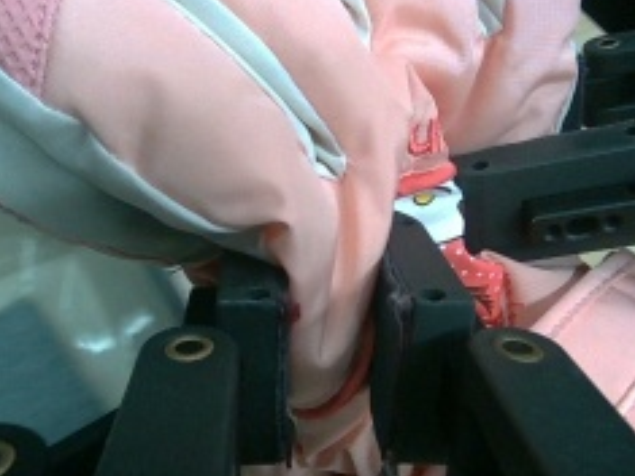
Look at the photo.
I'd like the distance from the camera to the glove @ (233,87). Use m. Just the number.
0.072

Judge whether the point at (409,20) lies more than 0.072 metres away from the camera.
yes

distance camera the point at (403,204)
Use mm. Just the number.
102

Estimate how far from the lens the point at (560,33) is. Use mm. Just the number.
108

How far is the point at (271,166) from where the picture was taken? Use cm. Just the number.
7.6

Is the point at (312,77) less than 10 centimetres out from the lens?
yes

